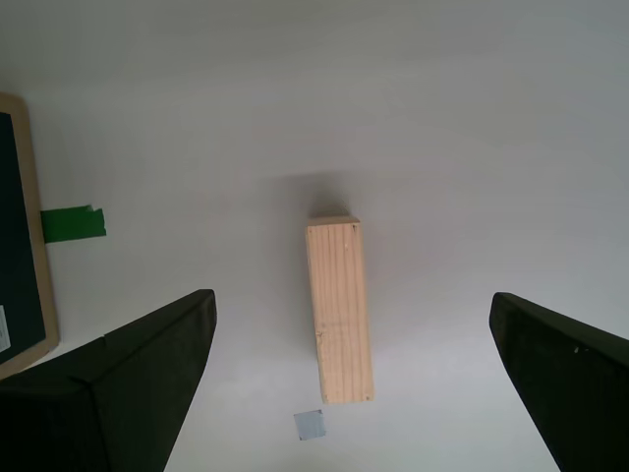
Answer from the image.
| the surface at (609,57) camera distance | 297 millimetres |
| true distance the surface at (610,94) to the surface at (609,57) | 28 millimetres |
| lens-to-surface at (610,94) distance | 300 millimetres |
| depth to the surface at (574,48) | 295 millimetres |
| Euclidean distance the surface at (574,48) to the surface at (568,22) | 20 millimetres |
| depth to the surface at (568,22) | 292 millimetres |
